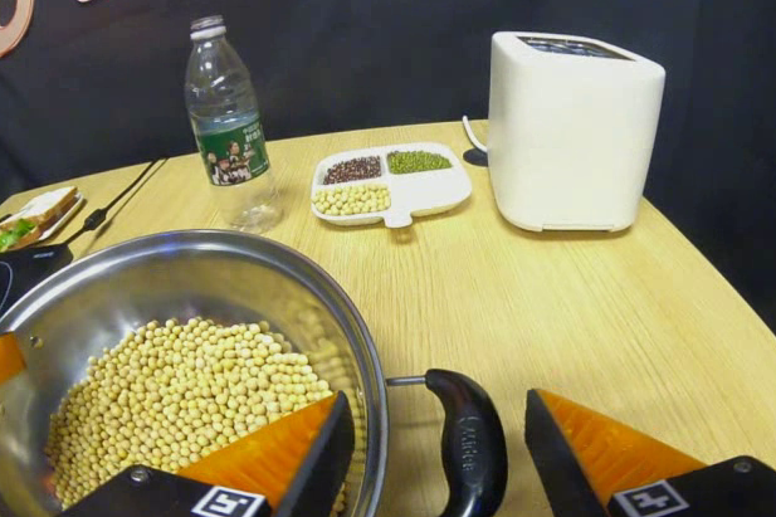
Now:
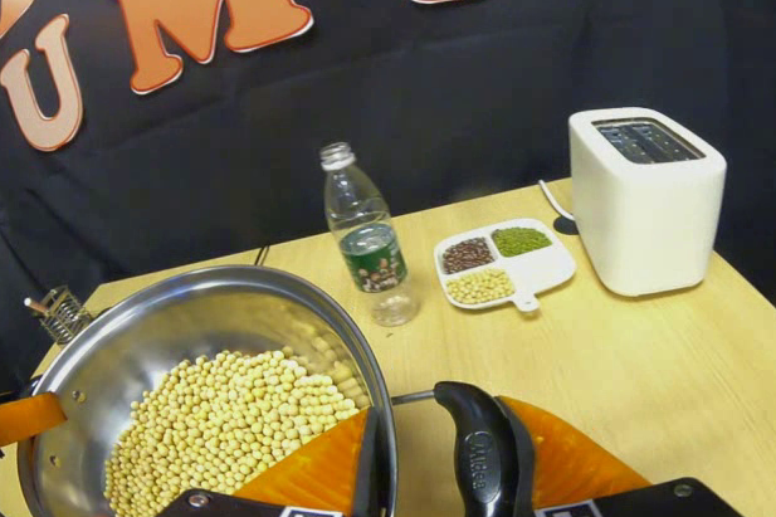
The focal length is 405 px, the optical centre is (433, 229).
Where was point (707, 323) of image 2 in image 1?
[628, 277]
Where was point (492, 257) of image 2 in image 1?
[379, 174]
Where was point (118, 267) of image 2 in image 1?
[30, 174]
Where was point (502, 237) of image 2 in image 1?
[399, 157]
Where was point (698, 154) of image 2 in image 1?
[630, 60]
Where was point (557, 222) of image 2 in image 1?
[469, 153]
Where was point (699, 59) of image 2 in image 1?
[665, 24]
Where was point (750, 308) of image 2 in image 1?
[690, 266]
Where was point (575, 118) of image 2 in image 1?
[500, 35]
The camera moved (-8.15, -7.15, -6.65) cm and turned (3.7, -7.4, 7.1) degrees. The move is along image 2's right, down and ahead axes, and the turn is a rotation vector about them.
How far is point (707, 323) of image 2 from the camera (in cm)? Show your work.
Same point in image 1: (628, 277)
Lens distortion: too large to triangulate
Depth ≈ 33.0 cm
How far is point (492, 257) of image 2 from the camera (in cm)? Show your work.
Same point in image 1: (379, 174)
Lens distortion: too large to triangulate
Depth ≈ 48.7 cm
